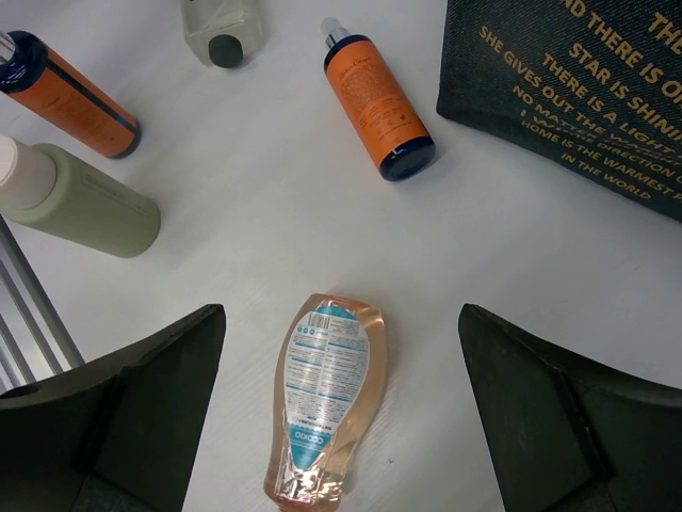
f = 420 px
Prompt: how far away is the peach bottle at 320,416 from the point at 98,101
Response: Roughly 365mm.

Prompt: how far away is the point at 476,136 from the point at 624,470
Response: Roughly 381mm.

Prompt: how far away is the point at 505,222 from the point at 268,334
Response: Roughly 242mm.

